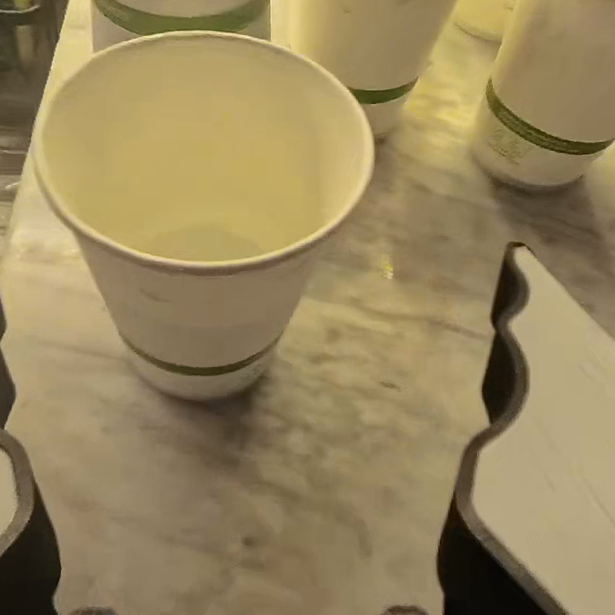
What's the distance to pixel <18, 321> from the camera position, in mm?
Pixel <18, 321> sits about 236 mm away.
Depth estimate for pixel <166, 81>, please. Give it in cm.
I'd say 17.8 cm.
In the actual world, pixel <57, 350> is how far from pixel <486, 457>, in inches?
That's roughly 7.8 in.
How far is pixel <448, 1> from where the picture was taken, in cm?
25.5 cm or so.
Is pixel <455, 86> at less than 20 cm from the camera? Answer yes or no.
No
